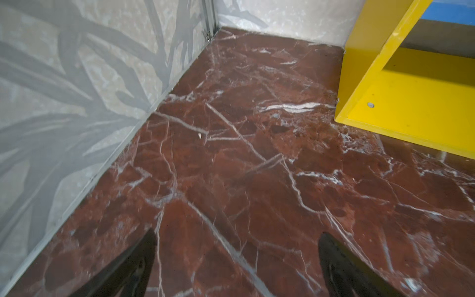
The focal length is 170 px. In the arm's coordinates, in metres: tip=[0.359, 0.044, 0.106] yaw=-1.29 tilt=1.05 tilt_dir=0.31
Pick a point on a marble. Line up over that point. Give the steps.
Marble: at (240, 171)
Spot straight below the gripper: (240, 252)
Offset right in the image ≈ 0.000 m
Offset up in the image ≈ 0.087 m
Image right, in the arm's axes = (cos(yaw), sin(yaw)) = (cos(-1.29), sin(-1.29)) = (0.277, -0.961)
Image up, in the arm's axes = (-sin(yaw), cos(yaw)) = (0.961, 0.277)
Move = offset right × image right + offset up × image up = 0.000 × (0.277, -0.961) + 0.087 × (0.961, 0.277) = (0.084, 0.024) m
Target = tip + move = (0.359, 0.044) + (0.084, 0.024) = (0.443, 0.068) m
Distance to move = √(0.084² + 0.024²) = 0.087 m
Lined up before the move (within 0.02 m)? 0.087 ≥ 0.02, so no
